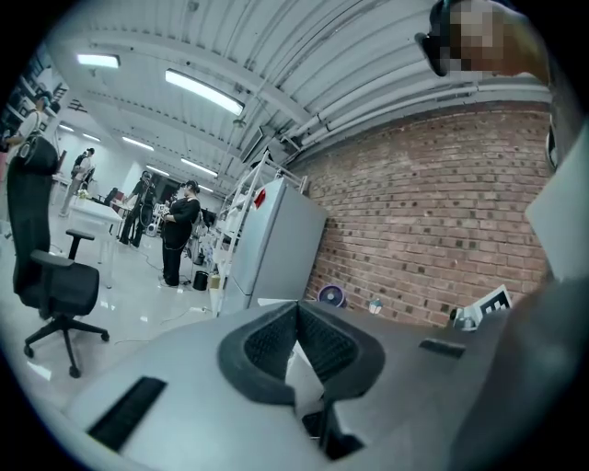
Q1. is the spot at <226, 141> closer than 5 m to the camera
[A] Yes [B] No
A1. A

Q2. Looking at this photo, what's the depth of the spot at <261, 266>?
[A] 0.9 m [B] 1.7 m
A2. A

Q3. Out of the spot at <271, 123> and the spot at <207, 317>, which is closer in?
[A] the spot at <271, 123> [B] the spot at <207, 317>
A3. B

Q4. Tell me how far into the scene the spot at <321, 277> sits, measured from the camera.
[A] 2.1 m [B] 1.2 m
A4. B

